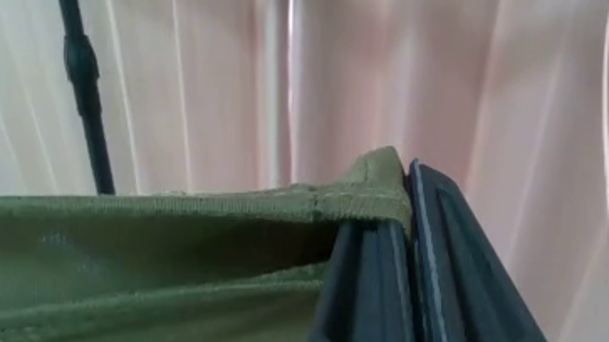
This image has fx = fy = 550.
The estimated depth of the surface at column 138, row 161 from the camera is 102.0 cm.
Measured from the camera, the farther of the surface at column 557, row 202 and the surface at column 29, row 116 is the surface at column 29, row 116.
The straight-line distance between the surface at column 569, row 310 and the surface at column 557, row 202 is 18.1 cm.
